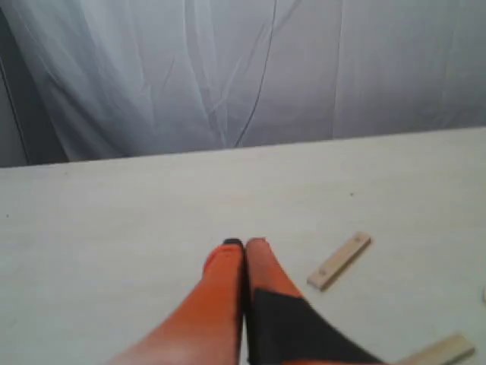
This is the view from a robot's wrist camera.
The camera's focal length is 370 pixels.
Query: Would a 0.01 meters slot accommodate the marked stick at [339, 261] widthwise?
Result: no
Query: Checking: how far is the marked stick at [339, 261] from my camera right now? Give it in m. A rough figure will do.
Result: Depth: 0.42 meters.
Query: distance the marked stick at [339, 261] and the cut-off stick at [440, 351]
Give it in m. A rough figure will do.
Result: Best guess: 0.13 meters.
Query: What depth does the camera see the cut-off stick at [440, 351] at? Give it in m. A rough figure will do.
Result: The camera is 0.32 meters from the cut-off stick at [440, 351].
